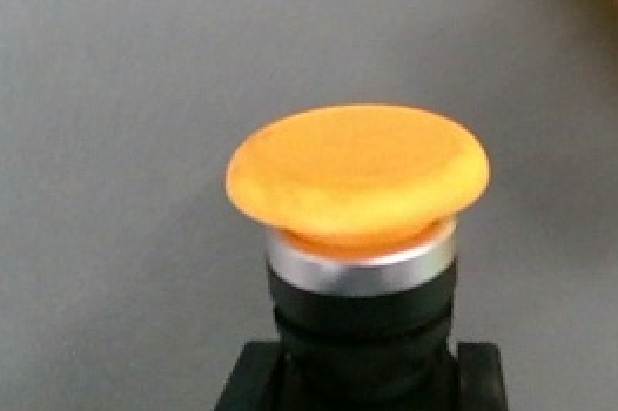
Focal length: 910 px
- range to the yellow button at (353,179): 13.0 centimetres
